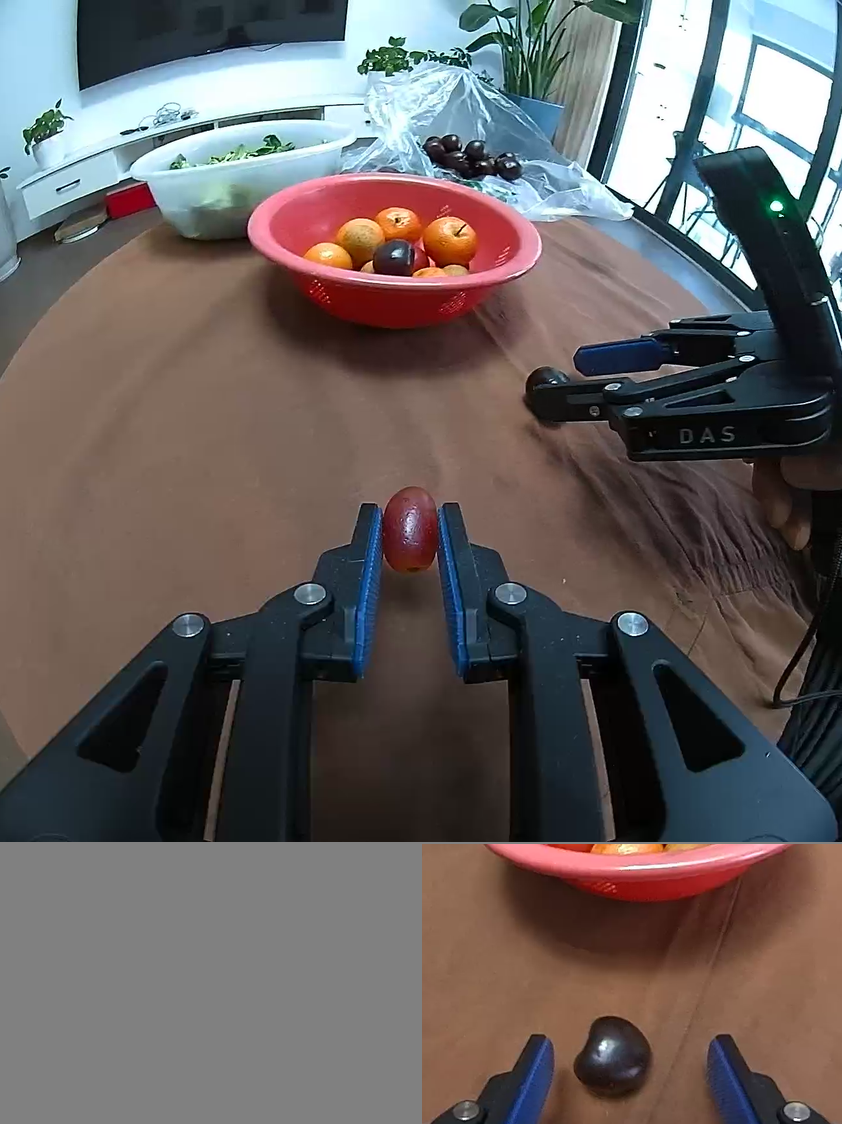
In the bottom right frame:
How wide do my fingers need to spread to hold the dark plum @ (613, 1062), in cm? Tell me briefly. Around 2.6 cm, I'd say.
